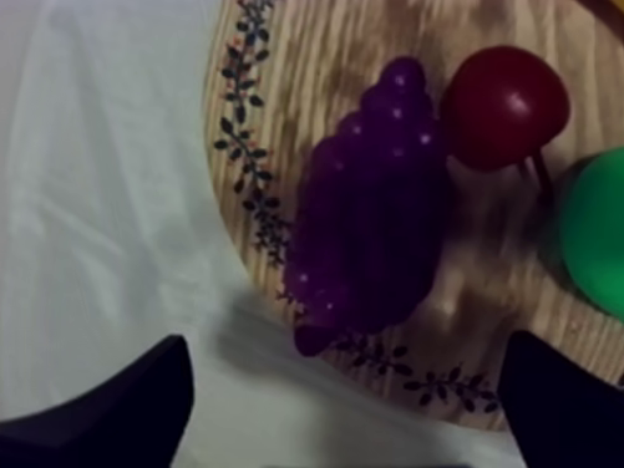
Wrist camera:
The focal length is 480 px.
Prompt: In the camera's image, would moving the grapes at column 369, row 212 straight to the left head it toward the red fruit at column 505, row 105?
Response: No

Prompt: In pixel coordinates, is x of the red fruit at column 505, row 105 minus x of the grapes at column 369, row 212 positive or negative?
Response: Positive

